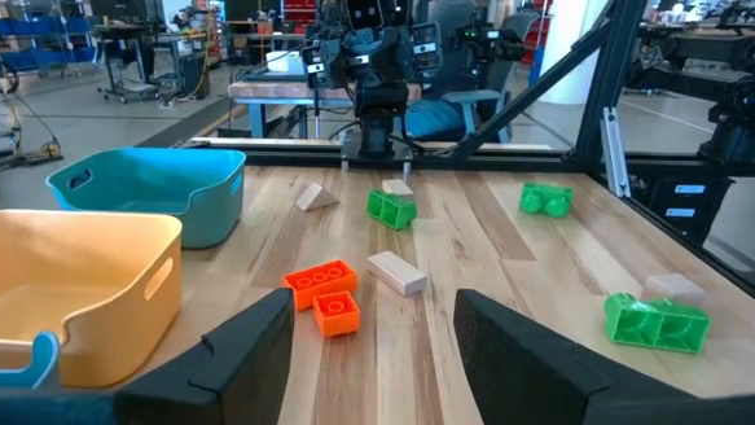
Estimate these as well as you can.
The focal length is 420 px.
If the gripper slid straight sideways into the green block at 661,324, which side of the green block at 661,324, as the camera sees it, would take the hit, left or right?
left

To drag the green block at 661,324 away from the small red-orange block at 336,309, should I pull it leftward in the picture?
no

